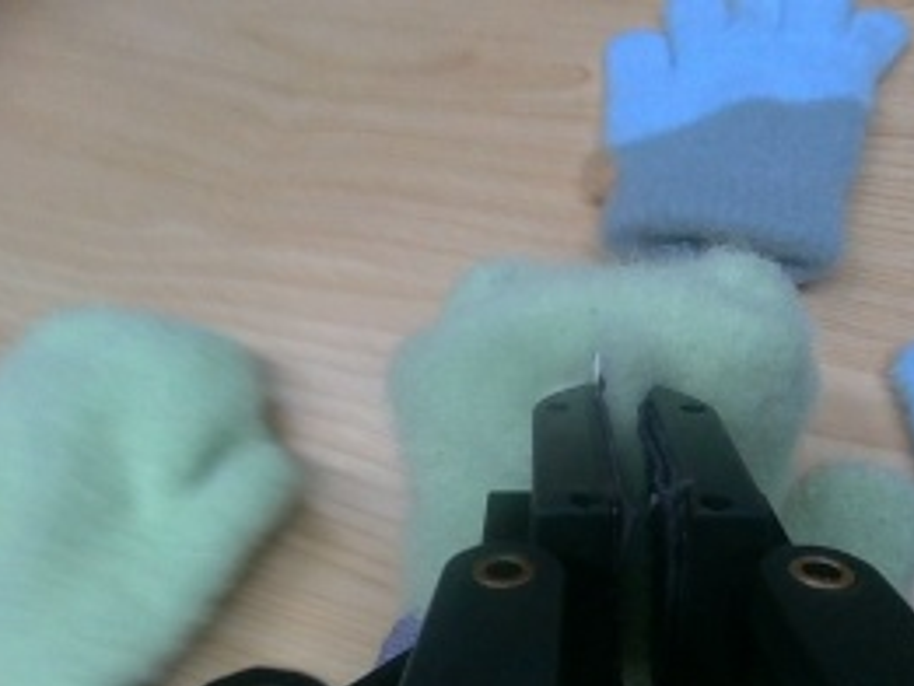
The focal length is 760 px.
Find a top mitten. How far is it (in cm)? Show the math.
Pixel: (740, 89)
Edges: (606, 109), (859, 145)
Span in pixels = sqrt((859 - 606)^2 + (145 - 109)^2) = 256 px
Actual span ≈ 7.2 cm
Depth = focal length * actual span / span in pixels = 760 * 7.2 / 256 = 21.4 cm
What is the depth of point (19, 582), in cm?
15.1
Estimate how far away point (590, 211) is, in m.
0.21
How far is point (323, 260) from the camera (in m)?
0.21
